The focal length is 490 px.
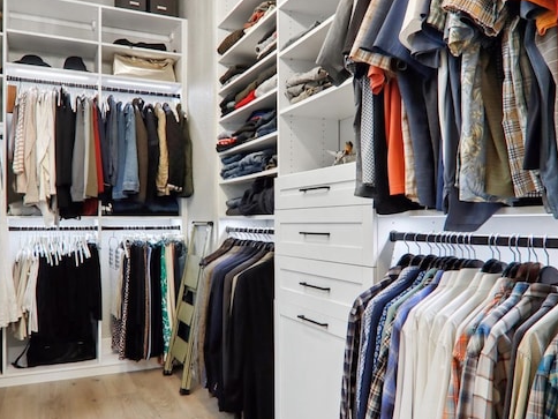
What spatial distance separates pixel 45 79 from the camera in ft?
11.1

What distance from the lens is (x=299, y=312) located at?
6.69 ft

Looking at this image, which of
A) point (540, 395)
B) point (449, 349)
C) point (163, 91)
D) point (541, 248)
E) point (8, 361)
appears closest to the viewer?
point (540, 395)

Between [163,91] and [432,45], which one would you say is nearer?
[432,45]

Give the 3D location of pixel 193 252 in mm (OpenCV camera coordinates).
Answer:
(-590, 293, 3315)

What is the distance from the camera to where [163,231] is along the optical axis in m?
3.74

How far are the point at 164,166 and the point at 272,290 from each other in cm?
143

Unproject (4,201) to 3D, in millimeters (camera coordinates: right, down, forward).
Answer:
(-1741, -51, 3021)

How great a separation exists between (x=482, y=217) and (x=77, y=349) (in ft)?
10.0

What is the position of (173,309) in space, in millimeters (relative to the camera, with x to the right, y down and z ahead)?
(-715, 680, 3259)

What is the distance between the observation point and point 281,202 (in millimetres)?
2198

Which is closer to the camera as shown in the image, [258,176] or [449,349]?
[449,349]

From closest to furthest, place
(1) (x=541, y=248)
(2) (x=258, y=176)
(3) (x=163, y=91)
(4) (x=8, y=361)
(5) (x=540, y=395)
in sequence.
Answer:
(5) (x=540, y=395) < (1) (x=541, y=248) < (2) (x=258, y=176) < (4) (x=8, y=361) < (3) (x=163, y=91)

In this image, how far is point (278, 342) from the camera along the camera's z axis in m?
2.22

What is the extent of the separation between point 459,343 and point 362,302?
398 millimetres

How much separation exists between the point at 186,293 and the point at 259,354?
0.99m

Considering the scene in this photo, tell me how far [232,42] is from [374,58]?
186cm

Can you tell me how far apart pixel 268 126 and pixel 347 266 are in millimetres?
1065

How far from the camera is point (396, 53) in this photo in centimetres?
119

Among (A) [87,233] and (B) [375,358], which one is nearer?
(B) [375,358]

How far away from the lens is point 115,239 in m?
3.63

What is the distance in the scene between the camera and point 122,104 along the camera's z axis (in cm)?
336

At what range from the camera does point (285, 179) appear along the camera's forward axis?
217cm
